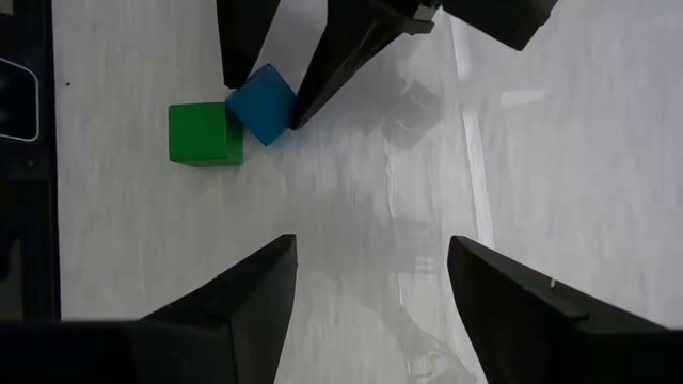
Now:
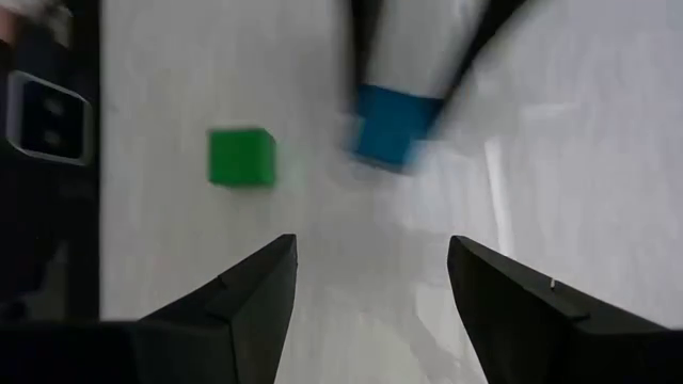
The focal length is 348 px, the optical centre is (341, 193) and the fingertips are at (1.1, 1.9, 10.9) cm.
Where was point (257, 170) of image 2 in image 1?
[222, 148]
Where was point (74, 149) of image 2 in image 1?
[27, 130]
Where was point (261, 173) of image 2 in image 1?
[227, 151]
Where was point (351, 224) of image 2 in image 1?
[323, 206]
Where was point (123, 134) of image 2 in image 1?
[80, 112]
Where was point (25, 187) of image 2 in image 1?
out of view
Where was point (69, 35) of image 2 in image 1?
[15, 1]
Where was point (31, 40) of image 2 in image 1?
out of view
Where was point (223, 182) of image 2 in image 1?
[186, 162]
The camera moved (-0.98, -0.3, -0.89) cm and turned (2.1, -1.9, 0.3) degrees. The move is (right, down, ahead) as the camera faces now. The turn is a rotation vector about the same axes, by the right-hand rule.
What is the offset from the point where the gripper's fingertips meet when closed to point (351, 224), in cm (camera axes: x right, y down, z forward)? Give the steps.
Same point in image 1: (323, 206)
Lens distortion: small
Without the rotation = (323, 206) rotated by (-2.1, 1.9, -0.3) degrees = (335, 219)
Shift in x = 335 - 351 = -16 px
Pixels from centre = 335 - 341 = -6 px
Depth = (focal length × move right - pixels from centre × move ahead) / shift = (348 × (-0.98) - (-6) × (-0.89)) / (-16) = (-341.04 - 5.34) / (-16) = -346.38 / (-16) = 21.6 cm
Right of the camera = (x - centre x) × depth / focal length = (351 - 341) × 21.6 / 348 = 0.6 cm
Down from the camera = (y - centre y) × depth / focal length = (224 - 193) × 21.6 / 348 = 1.9 cm
From the fingertips = (right, down, depth) - fingertips = (0.6, 1.9, 21.6) - (1.1, 1.9, 10.9) = (-0.5, 0.0, 10.7) cm
If I closed now, would that point be between the fingertips? no
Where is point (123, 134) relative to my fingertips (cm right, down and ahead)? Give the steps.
Same point in image 1: (80, 112)
Lens distortion: small
Without the rotation = (80, 112) rotated by (-2.1, 1.9, -0.3) degrees = (99, 128)
Shift in x = 99 - 123 = -24 px
Pixels from centre = 99 - 341 = -242 px
Depth = (focal length × move right - pixels from centre × move ahead) / shift = (348 × (-0.98) - (-242) × (-0.89)) / (-24) = (-341.04 - 215.38) / (-24) = -556.42 / (-24) = 23.2 cm
Right of the camera ≈ -14.7 cm
Down from the camera ≈ -4.0 cm
From the fingertips = (right, down, depth) - fingertips = (-14.7, -4.0, 23.2) - (1.1, 1.9, 10.9) = (-15.8, -5.9, 12.3) cm
If I closed now, would that point be between the fingertips? no
